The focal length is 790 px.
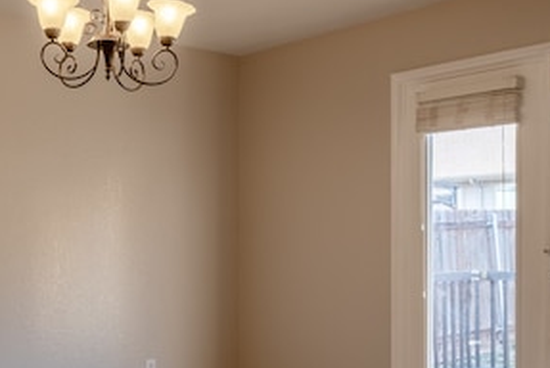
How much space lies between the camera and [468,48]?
4.38 meters

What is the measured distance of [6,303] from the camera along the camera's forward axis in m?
4.28

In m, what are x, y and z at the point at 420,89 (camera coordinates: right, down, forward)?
(0.79, -0.52, 4.58)

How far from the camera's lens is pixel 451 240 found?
4.44m

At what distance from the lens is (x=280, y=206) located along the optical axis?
17.2ft

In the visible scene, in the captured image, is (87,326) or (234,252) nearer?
(87,326)

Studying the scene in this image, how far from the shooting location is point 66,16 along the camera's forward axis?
9.45ft

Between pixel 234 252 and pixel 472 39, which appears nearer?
pixel 472 39

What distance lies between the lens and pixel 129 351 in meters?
4.83

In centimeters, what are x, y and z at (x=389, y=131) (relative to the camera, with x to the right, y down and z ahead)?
(64, -29, 467)

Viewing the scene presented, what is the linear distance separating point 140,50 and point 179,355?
2702 millimetres

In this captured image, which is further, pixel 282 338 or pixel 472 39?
pixel 282 338

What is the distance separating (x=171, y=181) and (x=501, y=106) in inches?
80.8

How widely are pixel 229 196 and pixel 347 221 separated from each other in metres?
0.99

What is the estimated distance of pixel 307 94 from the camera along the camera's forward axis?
16.8 feet

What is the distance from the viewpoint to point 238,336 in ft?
18.0

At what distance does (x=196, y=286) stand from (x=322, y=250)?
2.95 ft

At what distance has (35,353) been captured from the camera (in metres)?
4.39

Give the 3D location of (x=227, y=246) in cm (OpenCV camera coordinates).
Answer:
(-34, 43, 546)

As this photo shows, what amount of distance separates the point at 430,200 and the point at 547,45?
0.98 metres

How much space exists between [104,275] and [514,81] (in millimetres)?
2513
